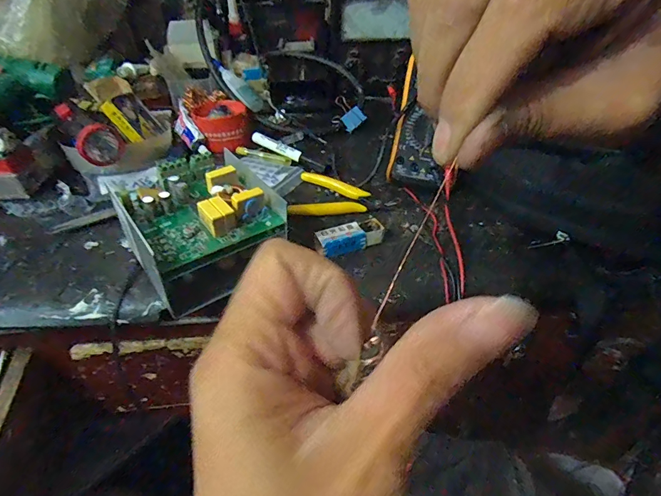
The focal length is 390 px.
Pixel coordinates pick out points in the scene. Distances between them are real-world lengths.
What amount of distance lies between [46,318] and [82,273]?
0.161 feet

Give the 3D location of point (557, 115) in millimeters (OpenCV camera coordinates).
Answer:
(73, -43, 125)

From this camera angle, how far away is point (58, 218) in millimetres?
422

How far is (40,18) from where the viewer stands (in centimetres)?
52.7

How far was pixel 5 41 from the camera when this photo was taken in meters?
0.521

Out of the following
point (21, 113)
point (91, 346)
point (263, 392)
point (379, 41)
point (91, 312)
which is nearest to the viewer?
point (263, 392)

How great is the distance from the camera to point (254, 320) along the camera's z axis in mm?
111

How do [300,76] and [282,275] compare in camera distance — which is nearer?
[282,275]

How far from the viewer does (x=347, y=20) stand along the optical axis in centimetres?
67.2

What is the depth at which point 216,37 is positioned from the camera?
716mm

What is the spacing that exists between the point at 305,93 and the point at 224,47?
18.7cm

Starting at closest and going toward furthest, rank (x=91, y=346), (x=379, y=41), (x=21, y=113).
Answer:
(x=91, y=346) < (x=21, y=113) < (x=379, y=41)

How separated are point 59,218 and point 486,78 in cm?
45.9

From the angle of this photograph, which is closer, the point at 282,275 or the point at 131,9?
the point at 282,275

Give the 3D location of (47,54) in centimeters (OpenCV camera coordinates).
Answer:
(-39.2, -26.9, 54.2)

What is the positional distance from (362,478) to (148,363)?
0.367m

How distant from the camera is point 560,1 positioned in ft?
0.329

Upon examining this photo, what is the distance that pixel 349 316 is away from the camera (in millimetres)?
116

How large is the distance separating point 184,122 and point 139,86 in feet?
0.470

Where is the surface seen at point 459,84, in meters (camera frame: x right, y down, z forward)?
(0.038, -0.048, 0.115)

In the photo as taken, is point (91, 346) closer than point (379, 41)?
Yes

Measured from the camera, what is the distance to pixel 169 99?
0.624m
